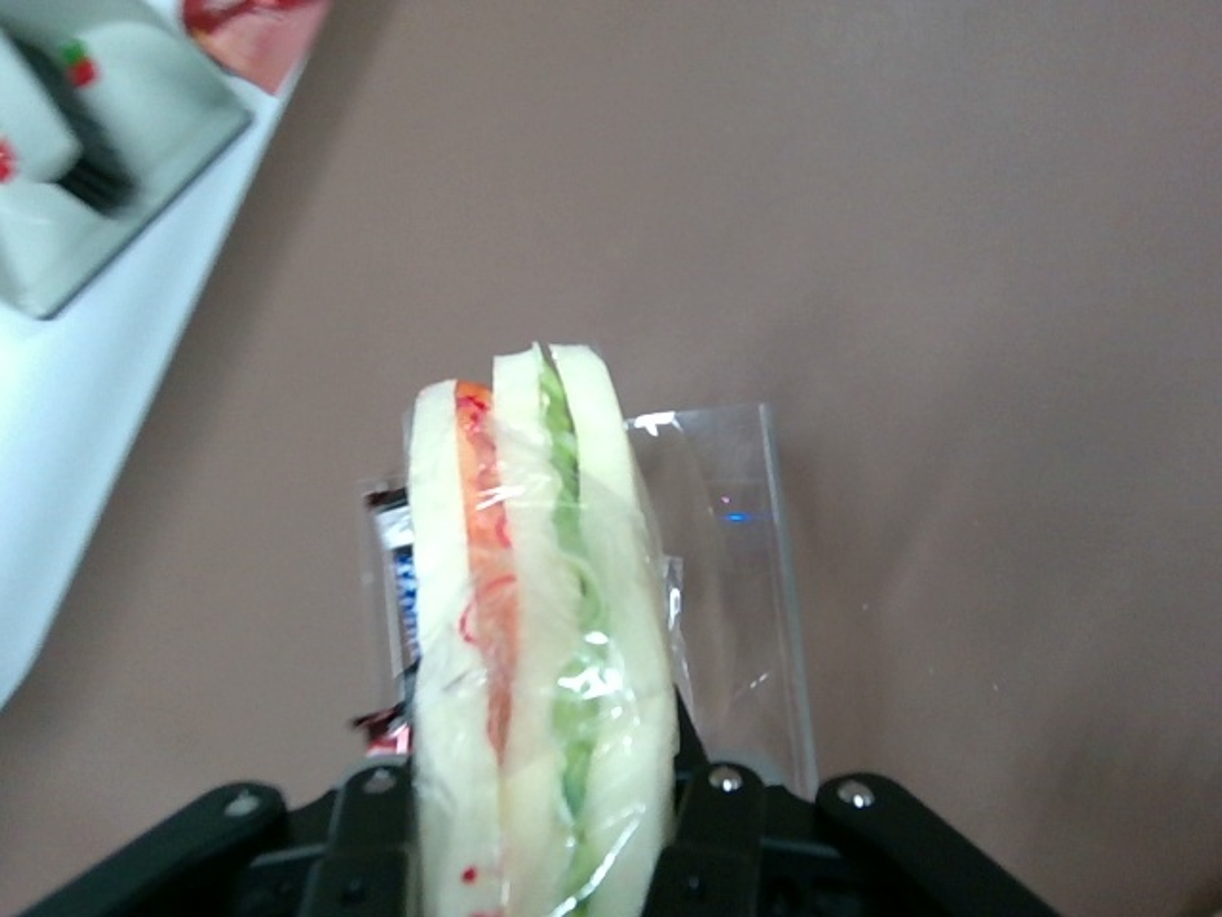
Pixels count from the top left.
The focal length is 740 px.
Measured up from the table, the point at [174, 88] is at 2.1 cm.
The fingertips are 27.2 cm off the table.
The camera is 42.4 cm above the table.
